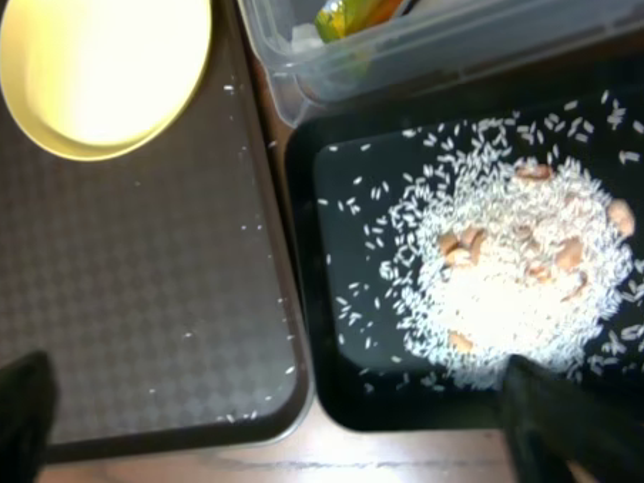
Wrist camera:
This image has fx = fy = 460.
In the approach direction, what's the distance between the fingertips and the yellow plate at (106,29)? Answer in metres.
~0.321 metres

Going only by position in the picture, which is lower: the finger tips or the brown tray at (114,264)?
the finger tips

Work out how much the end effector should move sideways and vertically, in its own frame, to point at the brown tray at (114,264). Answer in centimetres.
12.2 centimetres to the left, then 10.5 centimetres down

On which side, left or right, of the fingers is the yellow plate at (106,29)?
left

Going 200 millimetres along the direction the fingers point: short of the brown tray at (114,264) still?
yes

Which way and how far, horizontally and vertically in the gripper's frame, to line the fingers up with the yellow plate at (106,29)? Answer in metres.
0.132 metres to the left, then 0.061 metres up

